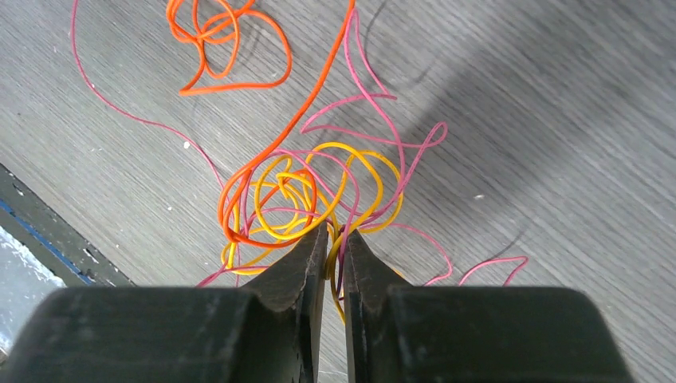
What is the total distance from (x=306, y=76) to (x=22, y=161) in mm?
315

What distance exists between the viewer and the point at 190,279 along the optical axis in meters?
0.28

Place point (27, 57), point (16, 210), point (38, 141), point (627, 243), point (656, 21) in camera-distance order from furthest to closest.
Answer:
1. point (16, 210)
2. point (38, 141)
3. point (27, 57)
4. point (627, 243)
5. point (656, 21)

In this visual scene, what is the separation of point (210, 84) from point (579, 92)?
0.17m

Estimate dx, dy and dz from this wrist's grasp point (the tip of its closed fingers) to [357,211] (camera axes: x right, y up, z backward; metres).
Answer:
(0.013, 0.007, -0.037)

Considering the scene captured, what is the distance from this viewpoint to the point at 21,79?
25.9 cm

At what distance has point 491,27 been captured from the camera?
0.13 metres

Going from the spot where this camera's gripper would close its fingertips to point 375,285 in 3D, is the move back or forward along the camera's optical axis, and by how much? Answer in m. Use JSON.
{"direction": "back", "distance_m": 0.068}

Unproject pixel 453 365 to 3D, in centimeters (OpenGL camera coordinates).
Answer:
(1.0, -1.5, -3.0)

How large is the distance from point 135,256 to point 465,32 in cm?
31.2

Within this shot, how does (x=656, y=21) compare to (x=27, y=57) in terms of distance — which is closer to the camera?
(x=656, y=21)

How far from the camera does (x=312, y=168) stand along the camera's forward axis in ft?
0.60

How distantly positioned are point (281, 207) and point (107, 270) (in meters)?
0.26

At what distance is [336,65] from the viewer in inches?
6.16

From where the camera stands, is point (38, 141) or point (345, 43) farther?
point (38, 141)

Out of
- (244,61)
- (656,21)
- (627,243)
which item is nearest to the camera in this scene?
(656,21)

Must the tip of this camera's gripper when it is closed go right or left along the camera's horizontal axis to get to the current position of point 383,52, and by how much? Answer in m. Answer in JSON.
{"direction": "right", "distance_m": 0.021}

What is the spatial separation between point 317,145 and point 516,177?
0.09m

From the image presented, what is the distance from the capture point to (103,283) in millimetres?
354

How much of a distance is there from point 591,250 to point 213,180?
20.7cm

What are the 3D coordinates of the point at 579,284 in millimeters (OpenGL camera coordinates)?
(109, -42, -155)

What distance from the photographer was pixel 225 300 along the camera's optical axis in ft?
0.12

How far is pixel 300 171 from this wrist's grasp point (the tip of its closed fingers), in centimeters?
4.7

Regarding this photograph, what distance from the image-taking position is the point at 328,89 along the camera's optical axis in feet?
0.54

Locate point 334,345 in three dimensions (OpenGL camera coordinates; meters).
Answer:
(-0.004, -0.109, -0.246)

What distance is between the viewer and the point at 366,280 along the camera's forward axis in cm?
8.5
